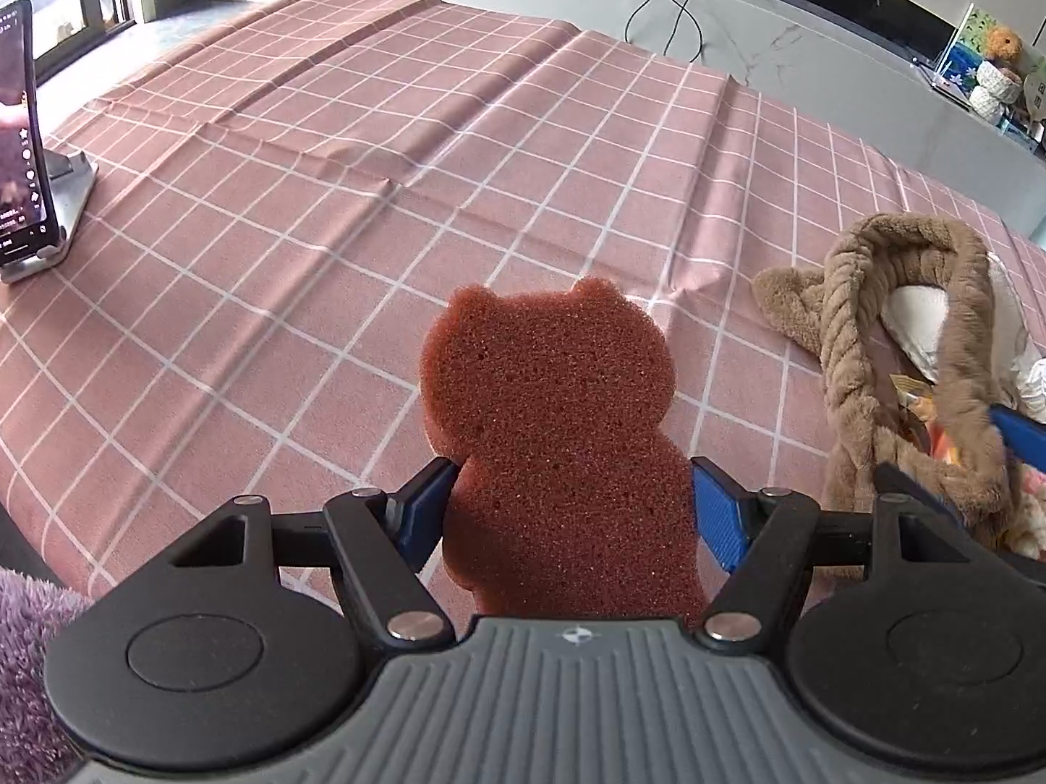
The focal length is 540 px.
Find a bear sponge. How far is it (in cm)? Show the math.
Pixel: (553, 422)
Opposite edges: (463, 467), (670, 441)
Span in the image = sqrt((670 - 463)^2 + (467 - 441)^2) = 209 px
Physical span: about 5.3 cm
Distance = focal length * physical span / span in the image = 540 * 5.3 / 209 = 13.7 cm
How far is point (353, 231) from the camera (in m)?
0.262
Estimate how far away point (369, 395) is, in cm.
20.9
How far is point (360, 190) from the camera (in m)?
0.281
